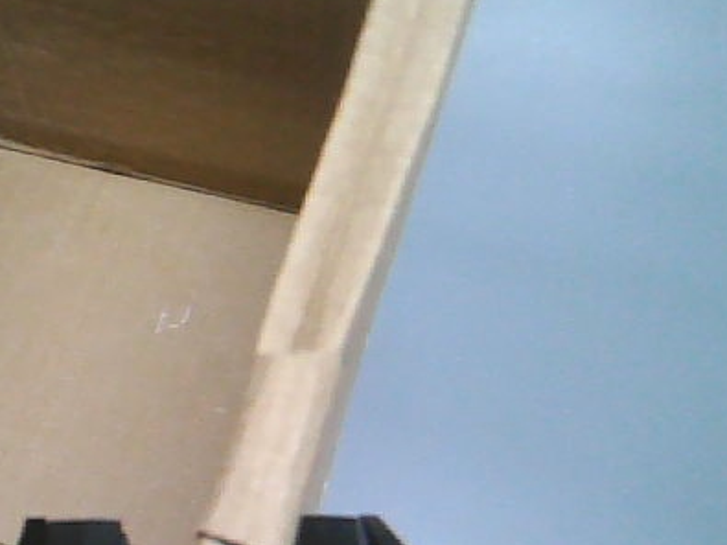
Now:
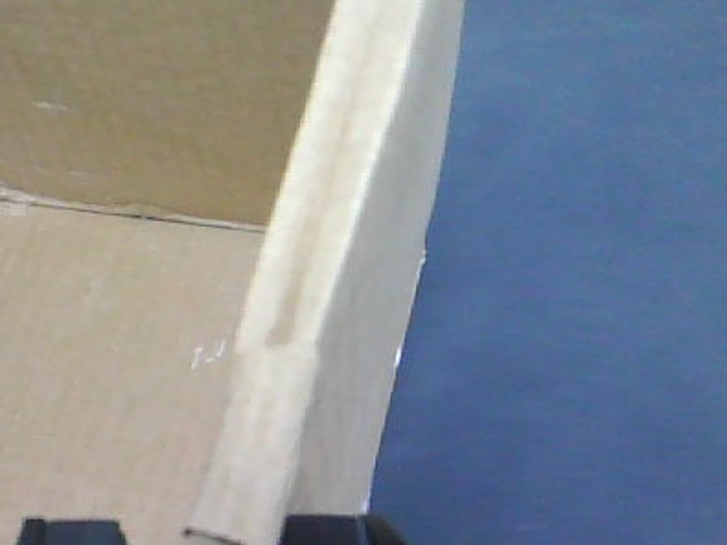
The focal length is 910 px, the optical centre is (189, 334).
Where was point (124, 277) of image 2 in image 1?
[92, 237]
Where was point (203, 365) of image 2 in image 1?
[167, 330]
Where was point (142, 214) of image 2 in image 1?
[116, 173]
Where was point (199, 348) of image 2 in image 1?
[164, 313]
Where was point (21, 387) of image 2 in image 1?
out of view
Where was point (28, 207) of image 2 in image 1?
out of view
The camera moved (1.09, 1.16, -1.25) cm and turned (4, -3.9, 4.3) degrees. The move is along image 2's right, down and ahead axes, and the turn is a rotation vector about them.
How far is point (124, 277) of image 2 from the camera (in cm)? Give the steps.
Same point in image 1: (92, 237)
Lens distortion: small
Without the rotation = (92, 237) rotated by (-4, 3.9, -4.3) degrees = (150, 306)
Parallax in y = 306 - 277 = 29 px
Pixels from centre = 306 - 334 = -28 px
Depth = (focal length * move down - pixels from centre * move ahead) / parallax = (910 * 1.16 - (-28) * (-1.25)) / 29 = (1055.6 - 35) / 29 = 1020.6 / 29 = 35.2 cm
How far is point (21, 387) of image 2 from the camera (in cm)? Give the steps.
Same point in image 1: out of view, so can't triangulate
Estimated depth ≈ 33.1 cm
